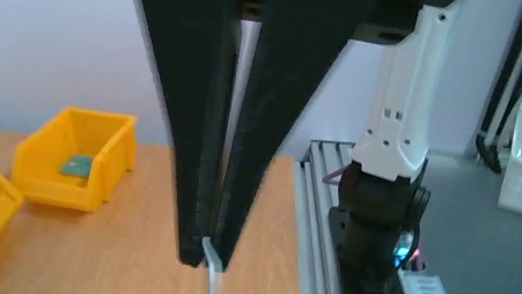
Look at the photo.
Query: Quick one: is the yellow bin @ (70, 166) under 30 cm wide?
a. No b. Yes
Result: b
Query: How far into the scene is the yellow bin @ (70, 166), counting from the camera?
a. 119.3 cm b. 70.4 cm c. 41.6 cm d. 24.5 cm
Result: b
